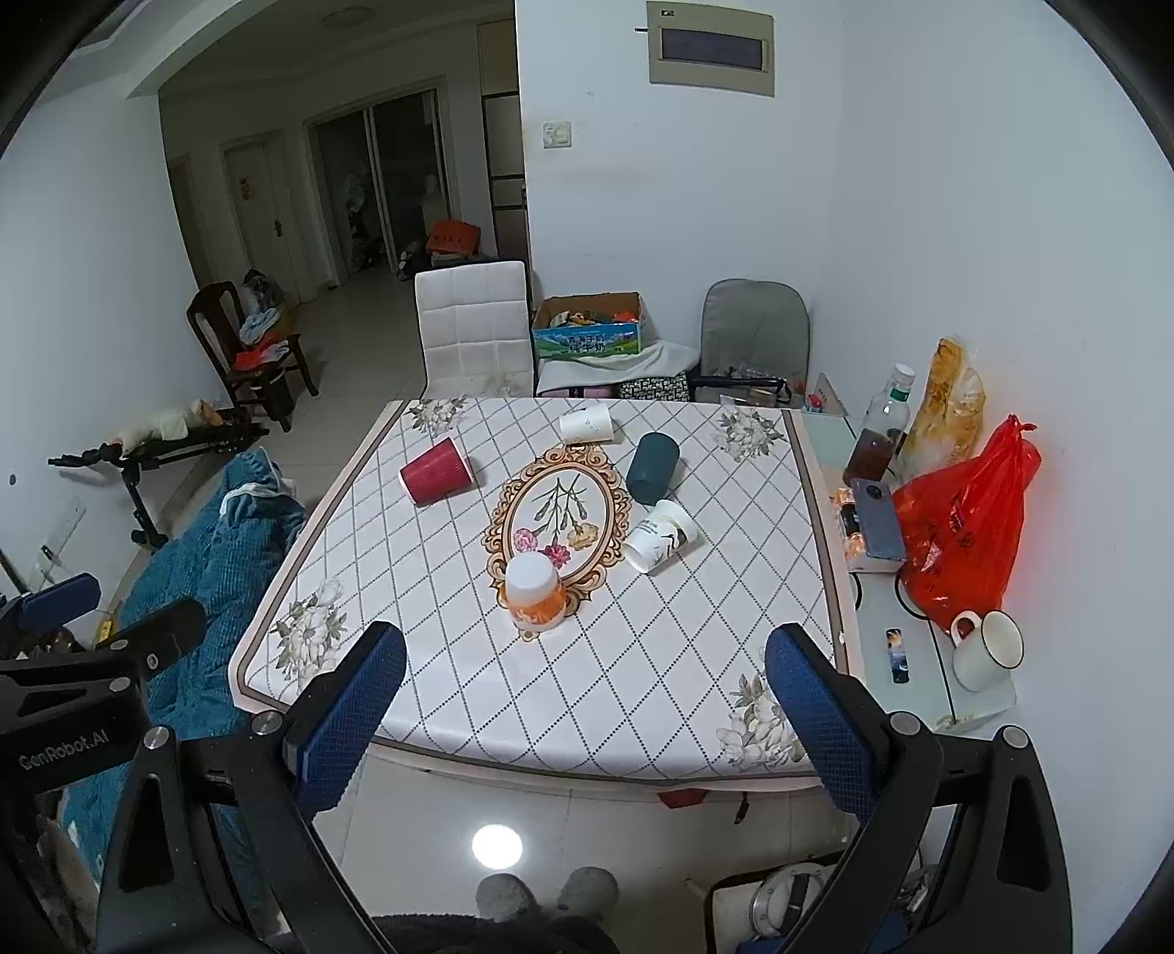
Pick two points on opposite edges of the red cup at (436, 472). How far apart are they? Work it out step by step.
Real size: about 8.6 cm
Opposite edges: (425, 452), (451, 497)
Size in pixels = sqrt((451 - 425)^2 + (497 - 452)^2) = 52 px
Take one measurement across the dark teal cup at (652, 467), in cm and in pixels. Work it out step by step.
Real size: about 12.3 cm
Opposite edges: (640, 504), (665, 434)
Size in pixels = sqrt((665 - 640)^2 + (504 - 434)^2) = 74 px
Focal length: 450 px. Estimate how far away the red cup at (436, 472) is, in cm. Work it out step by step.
Distance from the camera = focal length * real size / size in pixels = 450 * 8.6 / 52 = 74.4 cm
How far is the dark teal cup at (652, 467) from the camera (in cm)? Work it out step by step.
Distance from the camera = focal length * real size / size in pixels = 450 * 12.3 / 74 = 74.8 cm
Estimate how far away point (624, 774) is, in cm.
45.0
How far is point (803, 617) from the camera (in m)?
0.554
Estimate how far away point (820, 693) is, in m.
0.087
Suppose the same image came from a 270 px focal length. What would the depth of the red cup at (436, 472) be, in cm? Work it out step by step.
Distance from the camera = focal length * real size / size in pixels = 270 * 8.6 / 52 = 44.7 cm
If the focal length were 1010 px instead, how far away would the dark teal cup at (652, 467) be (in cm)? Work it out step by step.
Distance from the camera = focal length * real size / size in pixels = 1010 * 12.3 / 74 = 167.9 cm
